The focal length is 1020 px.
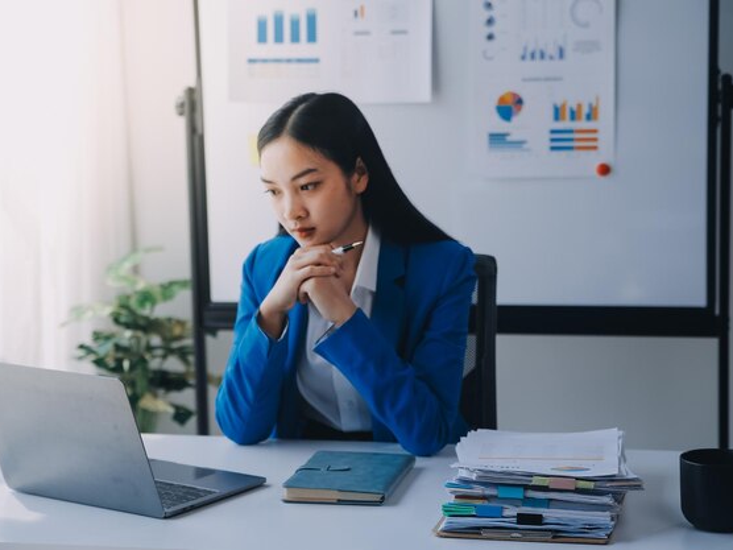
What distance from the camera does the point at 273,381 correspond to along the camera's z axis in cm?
164

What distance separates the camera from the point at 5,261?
2.57m

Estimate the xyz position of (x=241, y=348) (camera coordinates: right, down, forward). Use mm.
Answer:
(-200, 119, 1642)

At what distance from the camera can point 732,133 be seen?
273 centimetres

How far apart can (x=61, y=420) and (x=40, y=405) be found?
1.5 inches

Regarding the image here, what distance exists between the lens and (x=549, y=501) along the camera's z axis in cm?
116

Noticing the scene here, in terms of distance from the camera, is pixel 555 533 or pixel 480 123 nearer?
pixel 555 533

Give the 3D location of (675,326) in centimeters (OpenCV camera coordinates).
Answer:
(77, 13, 253)

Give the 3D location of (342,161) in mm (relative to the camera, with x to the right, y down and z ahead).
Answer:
(-41, -190, 1708)

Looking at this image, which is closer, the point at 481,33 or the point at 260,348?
the point at 260,348

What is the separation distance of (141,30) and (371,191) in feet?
5.50

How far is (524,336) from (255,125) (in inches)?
38.1

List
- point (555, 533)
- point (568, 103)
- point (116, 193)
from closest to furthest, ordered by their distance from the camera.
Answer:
point (555, 533) < point (568, 103) < point (116, 193)

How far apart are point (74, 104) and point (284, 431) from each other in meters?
1.53

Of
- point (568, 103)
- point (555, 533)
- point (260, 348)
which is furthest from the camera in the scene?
point (568, 103)

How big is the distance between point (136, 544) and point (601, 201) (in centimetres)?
173

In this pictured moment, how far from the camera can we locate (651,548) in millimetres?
1092

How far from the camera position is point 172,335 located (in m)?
2.93

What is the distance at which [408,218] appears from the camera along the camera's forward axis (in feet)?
5.84

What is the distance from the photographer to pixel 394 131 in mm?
2663

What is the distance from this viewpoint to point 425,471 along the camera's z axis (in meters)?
1.42

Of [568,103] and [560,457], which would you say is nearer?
[560,457]

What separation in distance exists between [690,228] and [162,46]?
168cm
